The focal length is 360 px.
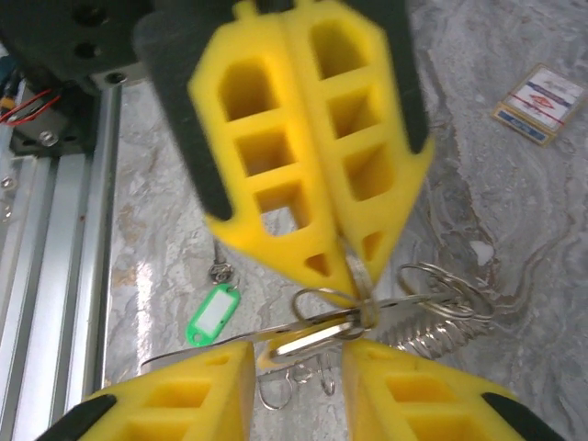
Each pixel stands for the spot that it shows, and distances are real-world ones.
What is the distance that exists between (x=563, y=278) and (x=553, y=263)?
0.014 meters

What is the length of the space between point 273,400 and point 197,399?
0.179 m

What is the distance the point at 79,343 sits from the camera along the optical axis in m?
0.247

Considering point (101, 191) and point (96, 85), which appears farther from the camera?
point (101, 191)

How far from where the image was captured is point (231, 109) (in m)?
0.075

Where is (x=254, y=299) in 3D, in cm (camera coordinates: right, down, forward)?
(-3.0, 5.8, 26.3)

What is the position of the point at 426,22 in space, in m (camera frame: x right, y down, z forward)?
(0.160, -0.242, 0.433)

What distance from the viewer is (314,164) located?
7.3cm

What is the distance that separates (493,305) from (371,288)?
9.25 inches

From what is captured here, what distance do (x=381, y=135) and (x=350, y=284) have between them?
0.107 feet

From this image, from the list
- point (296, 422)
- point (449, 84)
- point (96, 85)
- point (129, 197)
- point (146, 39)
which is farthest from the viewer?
point (449, 84)

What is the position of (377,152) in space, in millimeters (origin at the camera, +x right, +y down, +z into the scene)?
(18, -15, 79)

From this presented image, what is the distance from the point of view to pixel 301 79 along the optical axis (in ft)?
0.226

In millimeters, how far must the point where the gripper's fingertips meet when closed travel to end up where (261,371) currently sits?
161

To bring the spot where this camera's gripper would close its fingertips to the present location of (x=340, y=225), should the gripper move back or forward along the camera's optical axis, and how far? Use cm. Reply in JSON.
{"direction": "back", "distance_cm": 1.8}

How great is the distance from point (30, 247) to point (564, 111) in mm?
486

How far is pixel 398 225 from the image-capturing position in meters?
0.080

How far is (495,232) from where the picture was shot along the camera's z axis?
297mm

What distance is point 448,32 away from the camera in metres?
0.424

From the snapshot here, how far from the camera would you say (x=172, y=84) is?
0.064 meters

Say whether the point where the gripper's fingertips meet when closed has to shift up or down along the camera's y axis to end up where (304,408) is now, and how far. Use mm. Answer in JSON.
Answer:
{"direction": "down", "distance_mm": 86}

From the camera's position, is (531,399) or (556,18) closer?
(531,399)

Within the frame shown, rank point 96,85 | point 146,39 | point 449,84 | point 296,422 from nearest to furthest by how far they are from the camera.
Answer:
point 146,39 < point 96,85 < point 296,422 < point 449,84

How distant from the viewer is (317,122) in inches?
2.78

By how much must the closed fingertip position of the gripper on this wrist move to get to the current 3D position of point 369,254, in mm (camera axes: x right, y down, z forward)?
(16, -28, -13)

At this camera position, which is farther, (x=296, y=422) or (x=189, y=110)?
(x=296, y=422)

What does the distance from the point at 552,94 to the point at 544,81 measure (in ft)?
0.060
